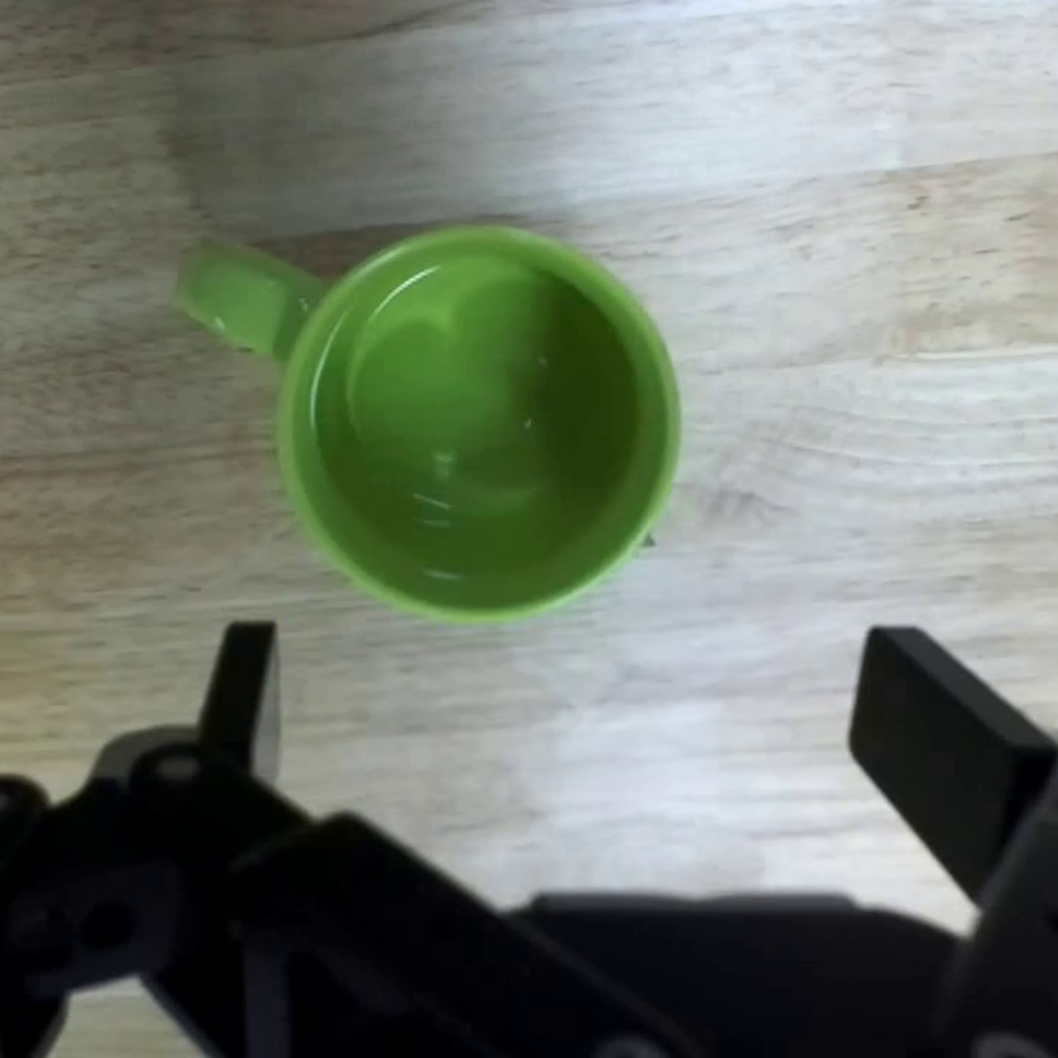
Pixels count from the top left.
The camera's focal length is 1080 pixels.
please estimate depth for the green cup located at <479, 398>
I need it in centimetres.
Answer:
The camera is 28.8 cm from the green cup located at <479, 398>.
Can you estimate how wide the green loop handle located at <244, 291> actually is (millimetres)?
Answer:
About 21 mm across.
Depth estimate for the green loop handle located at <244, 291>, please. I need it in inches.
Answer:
Looks like 9.4 in.
